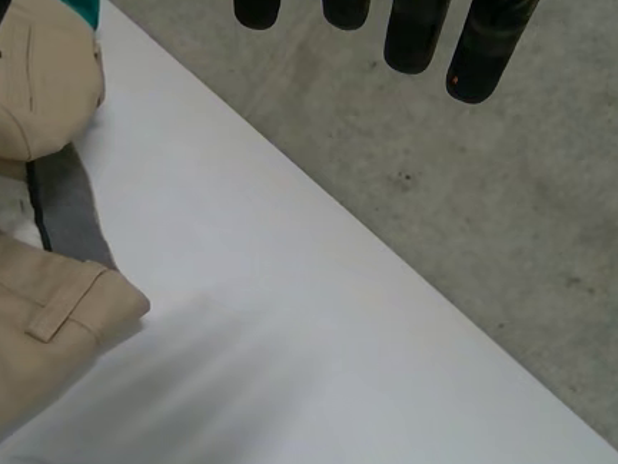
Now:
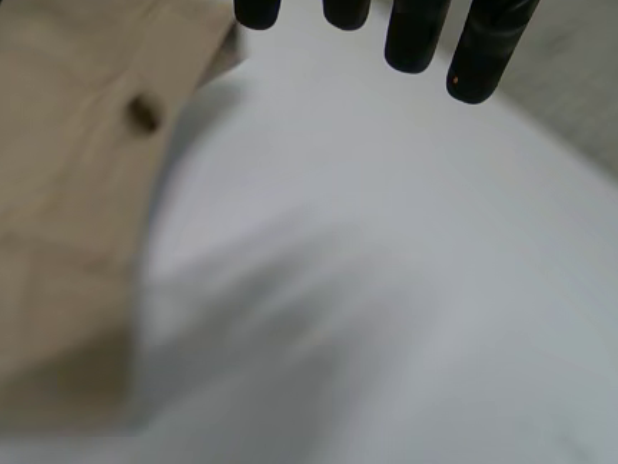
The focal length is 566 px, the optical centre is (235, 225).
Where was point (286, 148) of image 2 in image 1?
[167, 287]
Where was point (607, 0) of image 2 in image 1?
[446, 150]
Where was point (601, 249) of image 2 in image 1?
[447, 377]
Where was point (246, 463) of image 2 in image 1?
out of view
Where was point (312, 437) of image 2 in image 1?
out of view
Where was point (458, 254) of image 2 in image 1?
[328, 395]
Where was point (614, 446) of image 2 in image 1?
out of view
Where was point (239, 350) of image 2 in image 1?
out of view
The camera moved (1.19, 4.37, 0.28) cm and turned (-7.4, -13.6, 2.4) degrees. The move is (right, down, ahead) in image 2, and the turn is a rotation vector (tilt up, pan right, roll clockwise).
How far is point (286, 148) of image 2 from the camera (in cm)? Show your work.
Match in image 1: (167, 287)
Lens distortion: small
Corrected for the turn = (167, 287) rotated by (7.4, 13.6, -2.4) degrees = (303, 213)
Disparity in y = 213 − 148 = 65 px
Pixels from centre = 213 − 225 = -12 px
Depth = (focal length × move down − pixels from centre × move ahead) ÷ disparity = (566 × 4.37 − (-12) × 0.28) ÷ 65 = (2473.42 − (-3.36)) ÷ 65 = 2476.78 ÷ 65 = 38.1 cm
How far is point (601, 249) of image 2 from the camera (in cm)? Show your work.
Match in image 1: (447, 377)
Lens distortion: small
Corrected for the turn = (447, 377) rotated by (7.4, 13.6, -2.4) degrees = (616, 302)
Disparity in y = 302 − 249 = 53 px
Pixels from centre = 302 − 225 = 77 px
Depth = (focal length × move down − pixels from centre × move ahead) ÷ disparity = (566 × 4.37 − 77 × 0.28) ÷ 53 = (2473.42 − 21.56) ÷ 53 = 2451.86 ÷ 53 = 46.3 cm
